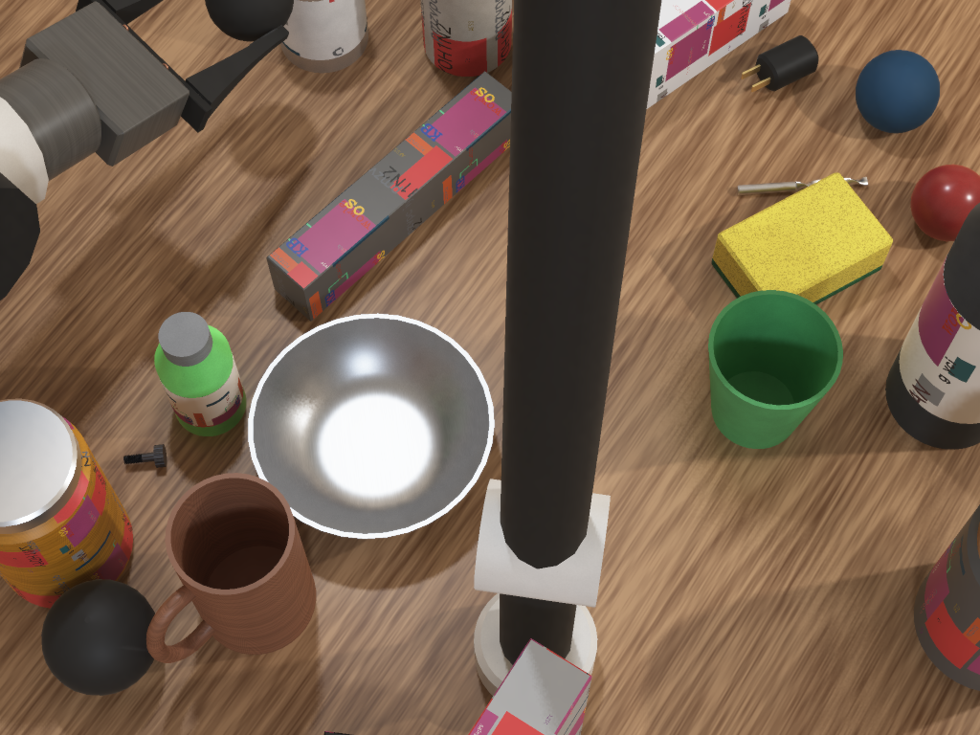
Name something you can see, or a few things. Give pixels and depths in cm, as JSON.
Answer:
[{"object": "mug", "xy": [231, 554], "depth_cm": 97.8}]

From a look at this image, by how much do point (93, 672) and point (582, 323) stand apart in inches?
18.04

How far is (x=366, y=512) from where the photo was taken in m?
0.98

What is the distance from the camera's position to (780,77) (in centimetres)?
111.4

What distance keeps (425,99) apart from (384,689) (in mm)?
426

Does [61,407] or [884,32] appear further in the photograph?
[884,32]

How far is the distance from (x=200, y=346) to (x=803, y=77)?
47.9 centimetres

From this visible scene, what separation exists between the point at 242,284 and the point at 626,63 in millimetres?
651

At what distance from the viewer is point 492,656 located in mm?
918

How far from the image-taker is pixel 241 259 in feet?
3.53

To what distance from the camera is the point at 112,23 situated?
94.5 cm

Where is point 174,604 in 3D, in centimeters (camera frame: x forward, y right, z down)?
(86.6, -17.1, 12.9)

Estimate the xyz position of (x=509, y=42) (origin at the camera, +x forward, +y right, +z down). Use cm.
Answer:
(113.4, 1.4, -23.1)

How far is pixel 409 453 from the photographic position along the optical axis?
3.306 ft

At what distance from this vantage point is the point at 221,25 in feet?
3.32

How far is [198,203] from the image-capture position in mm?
1095

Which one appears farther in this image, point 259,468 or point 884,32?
point 884,32

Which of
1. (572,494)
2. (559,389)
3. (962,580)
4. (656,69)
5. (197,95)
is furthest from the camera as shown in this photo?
(656,69)
